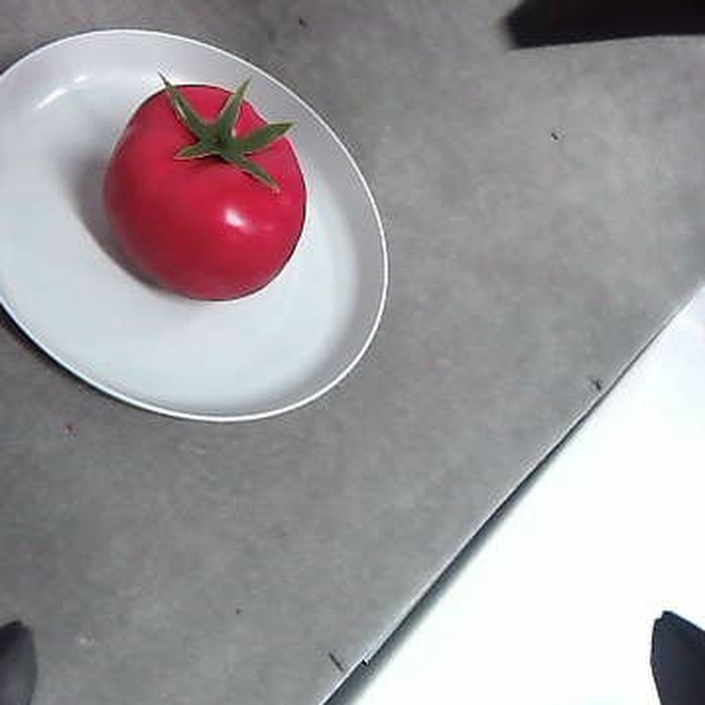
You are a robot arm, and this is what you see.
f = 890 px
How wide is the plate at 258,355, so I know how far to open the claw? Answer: 7.3 in
